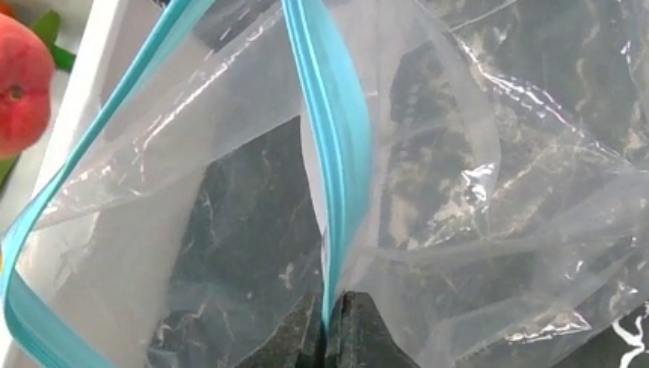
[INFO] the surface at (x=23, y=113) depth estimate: 0.351 m.
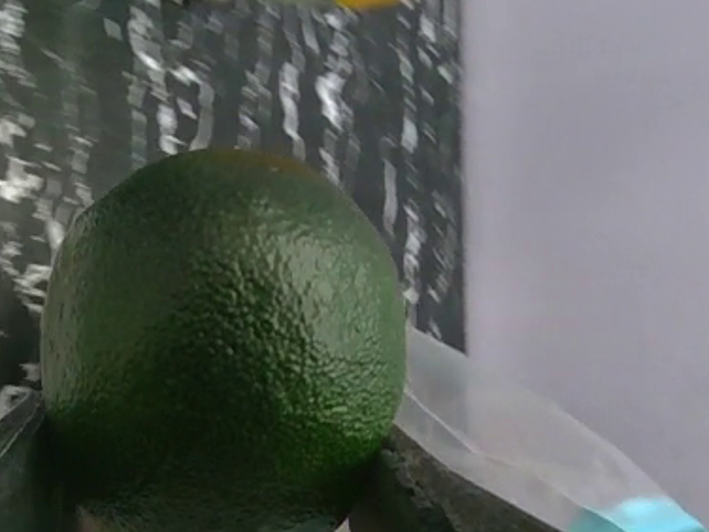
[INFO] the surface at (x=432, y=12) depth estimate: 0.789 m.
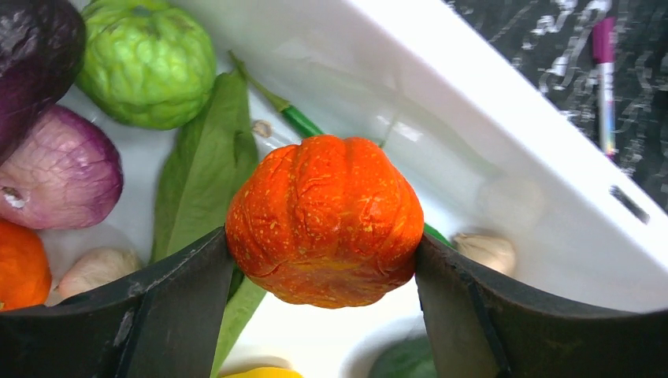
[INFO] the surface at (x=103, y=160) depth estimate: 0.179 m.
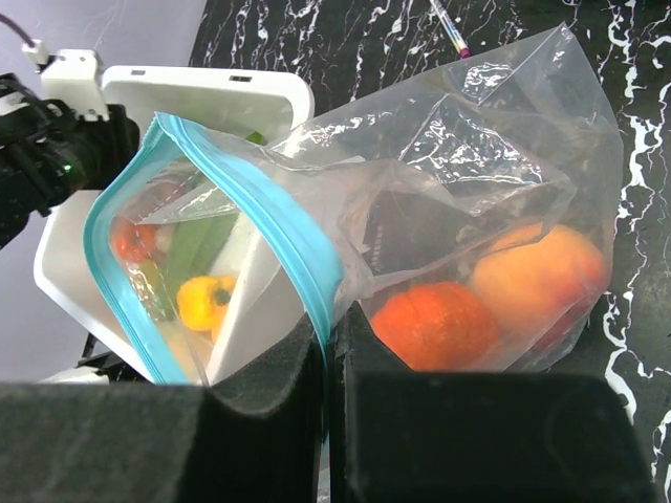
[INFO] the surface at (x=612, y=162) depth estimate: 0.369 m.
